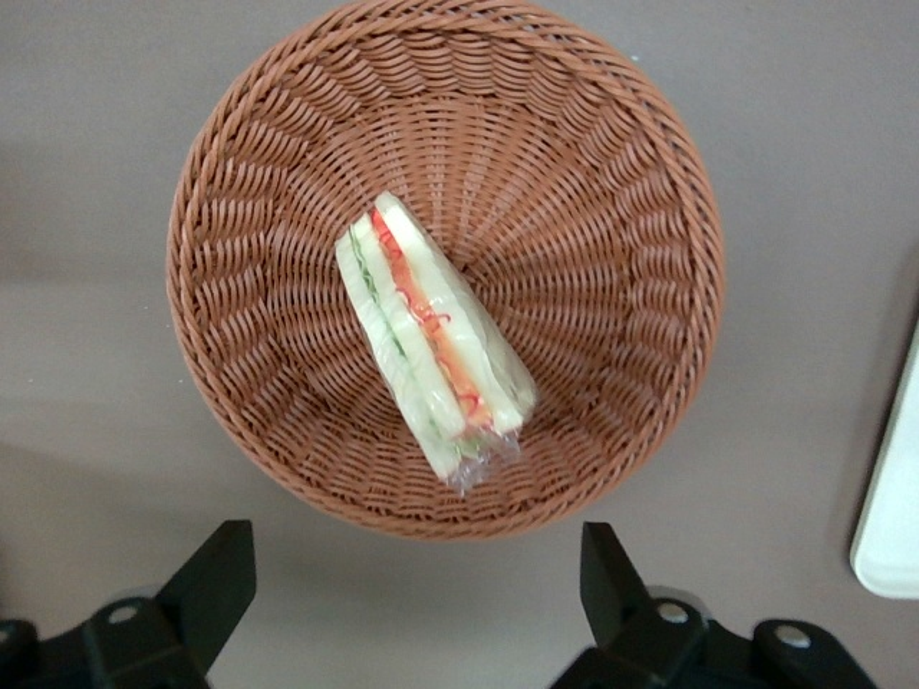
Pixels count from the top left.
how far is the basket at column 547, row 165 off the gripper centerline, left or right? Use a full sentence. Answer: The horizontal offset in the image from the tool tip to the basket at column 547, row 165 is 2.4 in to the right.
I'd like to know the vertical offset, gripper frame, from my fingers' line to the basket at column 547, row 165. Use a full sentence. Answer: In the gripper's frame, the basket at column 547, row 165 sits relative to its pointing line, up or down, at 5.1 in up.
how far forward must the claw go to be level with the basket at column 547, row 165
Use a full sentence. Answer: The approach depth from the fingertips to the basket at column 547, row 165 is about 6.7 in.
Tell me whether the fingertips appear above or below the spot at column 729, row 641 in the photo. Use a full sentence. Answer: In the photo, the fingertips are above the spot at column 729, row 641.
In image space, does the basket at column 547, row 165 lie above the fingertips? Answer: Yes.
